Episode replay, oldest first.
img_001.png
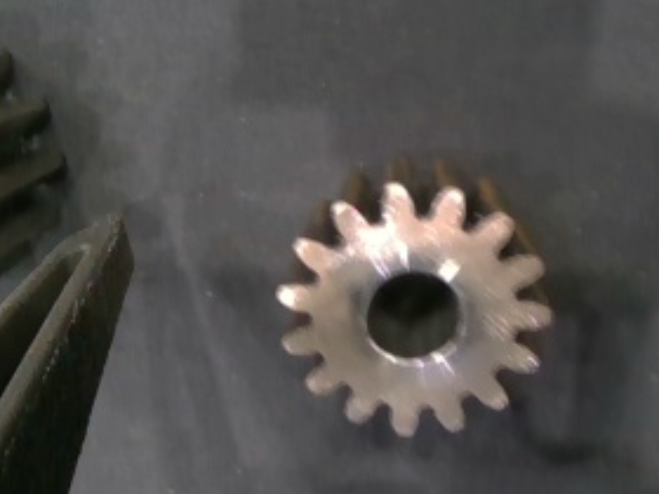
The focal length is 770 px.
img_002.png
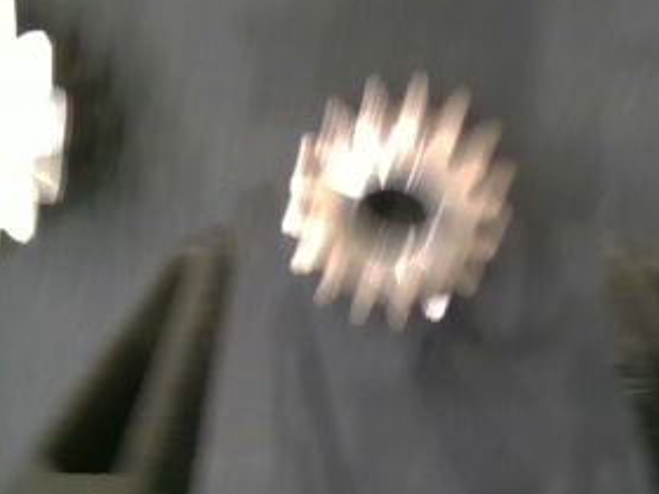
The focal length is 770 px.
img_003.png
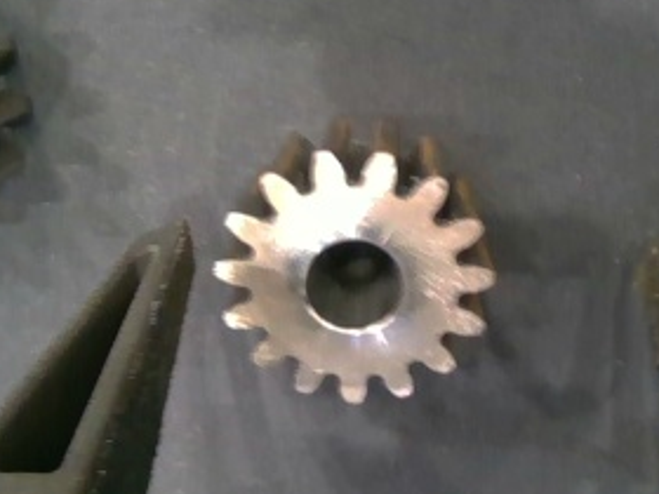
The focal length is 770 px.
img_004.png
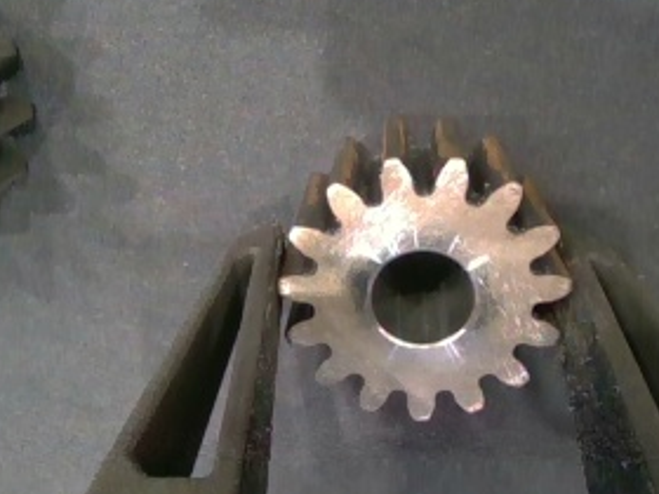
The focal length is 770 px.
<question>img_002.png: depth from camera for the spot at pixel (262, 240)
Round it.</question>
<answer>18 cm or so.</answer>
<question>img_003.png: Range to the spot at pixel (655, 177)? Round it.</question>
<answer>About 13 cm from the camera.</answer>
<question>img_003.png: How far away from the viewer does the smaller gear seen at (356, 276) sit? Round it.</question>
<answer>Close to 13 cm.</answer>
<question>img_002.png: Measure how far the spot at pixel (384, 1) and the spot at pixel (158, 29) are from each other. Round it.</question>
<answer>About 5 cm.</answer>
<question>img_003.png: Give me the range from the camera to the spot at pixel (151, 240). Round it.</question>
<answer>Somewhere near 12 cm.</answer>
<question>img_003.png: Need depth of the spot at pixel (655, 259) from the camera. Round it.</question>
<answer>Looks like 11 cm.</answer>
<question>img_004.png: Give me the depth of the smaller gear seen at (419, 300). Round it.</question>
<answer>Looks like 13 cm.</answer>
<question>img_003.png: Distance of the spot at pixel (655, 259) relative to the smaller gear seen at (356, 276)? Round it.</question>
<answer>~5 cm</answer>
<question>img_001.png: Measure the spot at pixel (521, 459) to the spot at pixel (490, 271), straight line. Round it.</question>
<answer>About 6 cm, straight-line.</answer>
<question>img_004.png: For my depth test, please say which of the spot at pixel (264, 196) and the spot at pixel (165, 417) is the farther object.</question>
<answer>The spot at pixel (264, 196) is the farther one.</answer>
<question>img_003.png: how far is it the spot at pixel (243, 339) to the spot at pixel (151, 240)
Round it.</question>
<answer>4 cm or so.</answer>
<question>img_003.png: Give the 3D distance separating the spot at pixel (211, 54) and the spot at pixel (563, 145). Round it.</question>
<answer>Roughly 6 cm.</answer>
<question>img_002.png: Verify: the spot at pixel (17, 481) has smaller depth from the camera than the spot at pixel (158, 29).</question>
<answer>Yes.</answer>
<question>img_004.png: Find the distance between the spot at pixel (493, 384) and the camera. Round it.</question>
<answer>Estimated at 14 cm.</answer>
